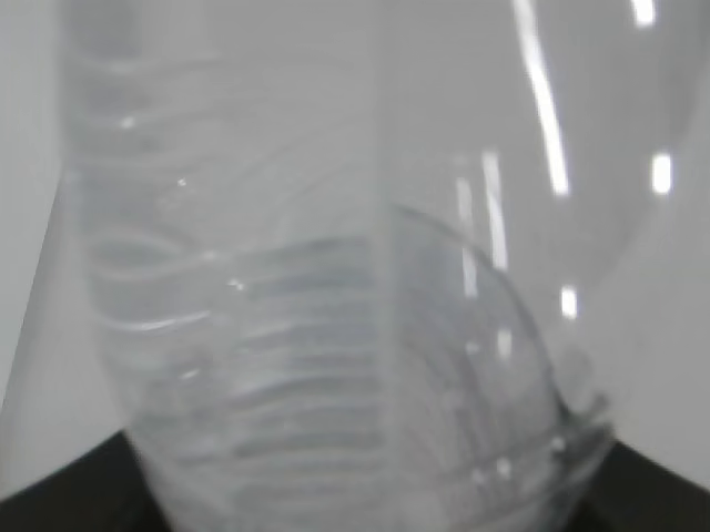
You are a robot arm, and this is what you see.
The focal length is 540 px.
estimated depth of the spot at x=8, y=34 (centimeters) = 49.0
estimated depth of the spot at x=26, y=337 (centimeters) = 45.5
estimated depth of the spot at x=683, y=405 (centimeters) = 32.4
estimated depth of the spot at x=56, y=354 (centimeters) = 44.8
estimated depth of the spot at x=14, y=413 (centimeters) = 42.9
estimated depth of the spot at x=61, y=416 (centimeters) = 42.6
